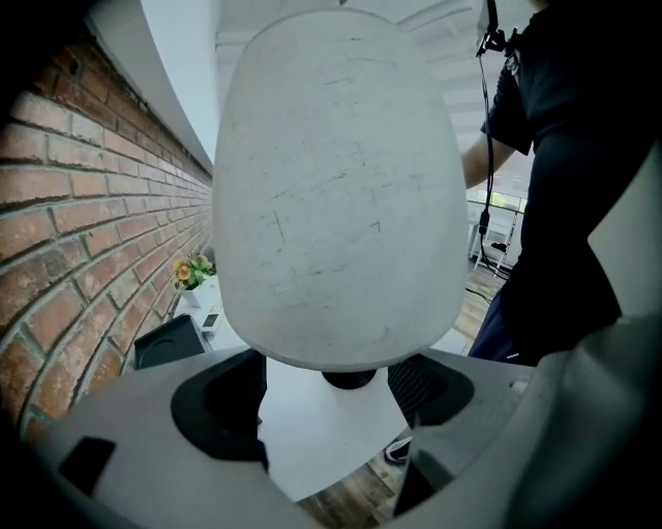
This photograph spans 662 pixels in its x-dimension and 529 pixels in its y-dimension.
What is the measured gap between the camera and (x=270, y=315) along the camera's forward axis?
46mm

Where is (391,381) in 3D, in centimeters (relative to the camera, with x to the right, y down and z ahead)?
(3.6, 6.9, 7.7)

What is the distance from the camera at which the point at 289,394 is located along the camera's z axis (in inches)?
8.16

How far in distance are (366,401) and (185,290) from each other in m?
0.52

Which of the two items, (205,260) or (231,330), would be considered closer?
(231,330)

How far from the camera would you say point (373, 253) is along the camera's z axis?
1.56 inches

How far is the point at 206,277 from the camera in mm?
416

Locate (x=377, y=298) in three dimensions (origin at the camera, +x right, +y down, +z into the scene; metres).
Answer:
(0.013, 0.009, 0.042)

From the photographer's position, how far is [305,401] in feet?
0.65

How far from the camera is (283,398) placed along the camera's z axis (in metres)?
0.20

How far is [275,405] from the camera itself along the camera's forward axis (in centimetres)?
18.8

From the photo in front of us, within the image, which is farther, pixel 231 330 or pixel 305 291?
pixel 231 330

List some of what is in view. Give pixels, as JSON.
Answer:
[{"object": "shade", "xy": [337, 186]}]

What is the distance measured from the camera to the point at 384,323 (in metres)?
0.04

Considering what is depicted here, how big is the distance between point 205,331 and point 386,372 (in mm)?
398

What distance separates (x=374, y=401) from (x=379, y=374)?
1.91 inches

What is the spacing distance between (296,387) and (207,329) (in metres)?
0.26

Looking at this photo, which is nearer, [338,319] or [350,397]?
[338,319]
